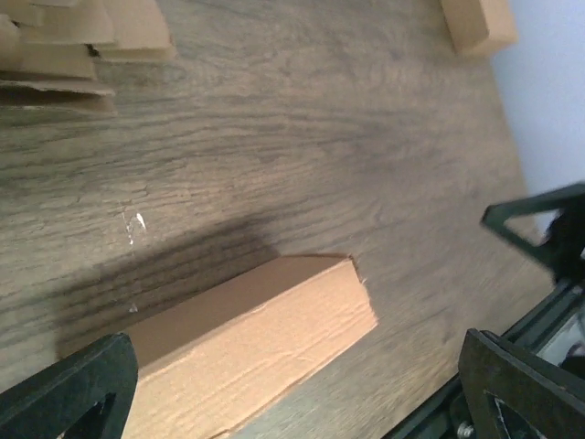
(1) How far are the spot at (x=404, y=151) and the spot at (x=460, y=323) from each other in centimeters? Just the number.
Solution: 22.7
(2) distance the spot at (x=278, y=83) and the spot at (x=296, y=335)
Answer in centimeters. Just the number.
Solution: 24.9
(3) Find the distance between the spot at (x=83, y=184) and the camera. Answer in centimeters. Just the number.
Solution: 24.6
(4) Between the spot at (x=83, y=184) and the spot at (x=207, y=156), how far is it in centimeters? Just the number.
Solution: 9.5
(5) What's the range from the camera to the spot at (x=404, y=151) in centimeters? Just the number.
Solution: 44.1
